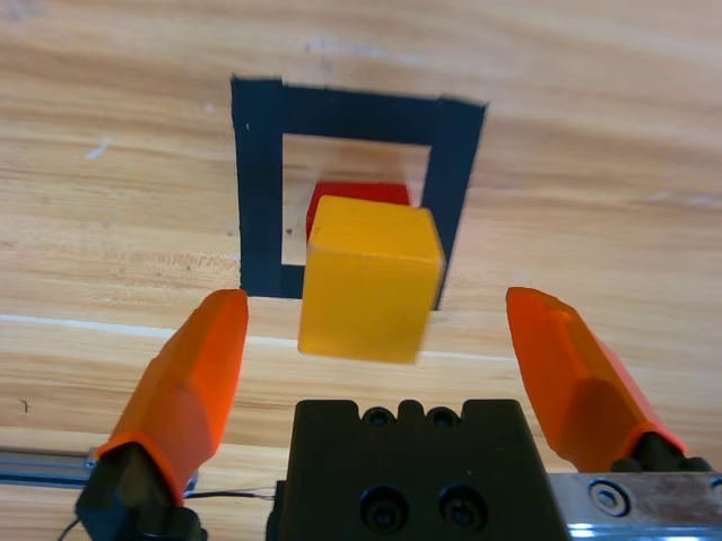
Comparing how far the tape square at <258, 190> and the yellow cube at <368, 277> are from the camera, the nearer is the yellow cube.
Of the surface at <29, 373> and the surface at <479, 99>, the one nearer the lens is the surface at <479, 99>.
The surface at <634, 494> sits 7.4 centimeters from the camera.
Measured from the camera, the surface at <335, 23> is 16.5 centimeters away.
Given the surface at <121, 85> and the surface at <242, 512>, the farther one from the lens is the surface at <242, 512>.
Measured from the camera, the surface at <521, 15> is 16.3 centimeters away.
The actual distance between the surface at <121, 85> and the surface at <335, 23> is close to 8.9 centimeters.
